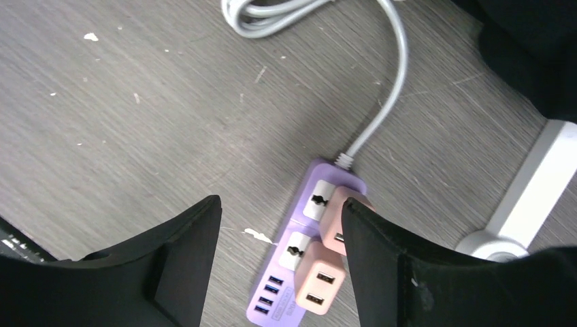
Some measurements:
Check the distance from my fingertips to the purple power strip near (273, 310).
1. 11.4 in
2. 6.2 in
2
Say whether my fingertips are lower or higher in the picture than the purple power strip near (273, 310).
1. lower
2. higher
2
